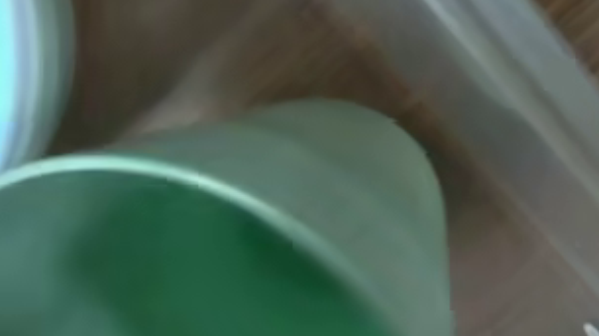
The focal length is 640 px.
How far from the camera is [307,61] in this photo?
0.162 m

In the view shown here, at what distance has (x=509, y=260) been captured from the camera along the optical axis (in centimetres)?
17.2

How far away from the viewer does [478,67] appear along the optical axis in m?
0.160

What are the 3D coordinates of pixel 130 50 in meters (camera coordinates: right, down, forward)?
(-0.040, -0.029, 0.164)

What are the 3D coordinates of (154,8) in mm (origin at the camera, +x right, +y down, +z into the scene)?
(-34, -38, 161)

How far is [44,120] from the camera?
0.163m

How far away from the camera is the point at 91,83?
0.545 ft

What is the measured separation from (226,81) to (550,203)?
0.302 ft

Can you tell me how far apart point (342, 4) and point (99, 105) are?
0.064 m

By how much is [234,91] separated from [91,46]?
0.035 metres

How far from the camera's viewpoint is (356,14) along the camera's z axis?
0.159 metres

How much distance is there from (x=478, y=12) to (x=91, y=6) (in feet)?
0.307

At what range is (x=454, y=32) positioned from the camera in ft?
0.520

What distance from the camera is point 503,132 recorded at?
0.537 feet

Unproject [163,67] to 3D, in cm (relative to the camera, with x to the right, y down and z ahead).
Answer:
(-3.2, -2.5, 16.4)

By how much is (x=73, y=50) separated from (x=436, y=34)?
3.47 inches

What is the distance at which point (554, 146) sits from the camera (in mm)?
164
